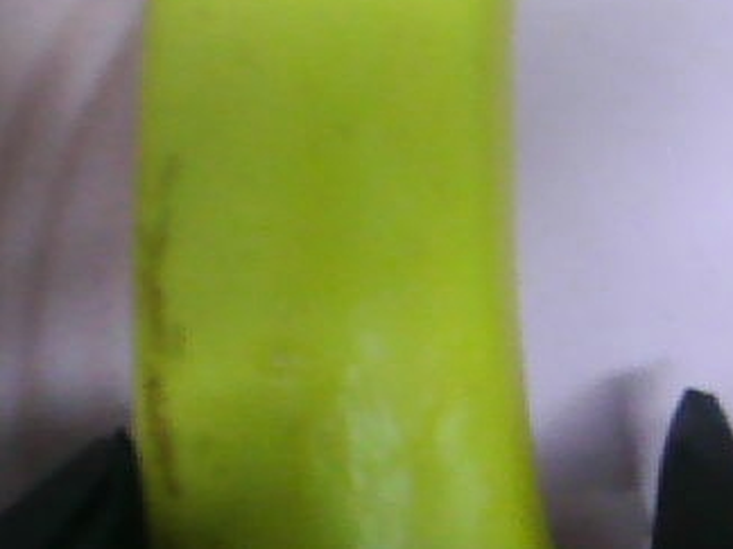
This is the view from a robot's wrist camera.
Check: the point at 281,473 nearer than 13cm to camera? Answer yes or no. Yes.
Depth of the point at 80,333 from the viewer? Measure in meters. 0.128m.
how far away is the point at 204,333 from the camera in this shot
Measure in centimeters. 10.4cm.
